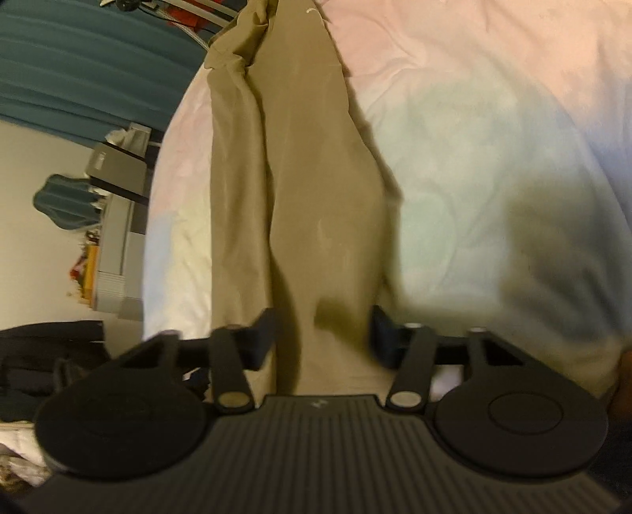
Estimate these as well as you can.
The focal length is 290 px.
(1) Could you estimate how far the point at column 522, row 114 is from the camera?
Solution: Somewhere near 11.3 centimetres.
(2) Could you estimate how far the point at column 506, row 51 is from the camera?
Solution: Somewhere near 11.8 centimetres.
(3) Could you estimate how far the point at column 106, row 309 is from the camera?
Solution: Somewhere near 127.7 centimetres.
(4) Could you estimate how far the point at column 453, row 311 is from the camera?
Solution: Somewhere near 13.6 centimetres.
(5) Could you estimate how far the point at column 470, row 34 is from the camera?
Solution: Somewhere near 13.8 centimetres.
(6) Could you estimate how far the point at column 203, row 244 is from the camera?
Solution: Somewhere near 35.3 centimetres.
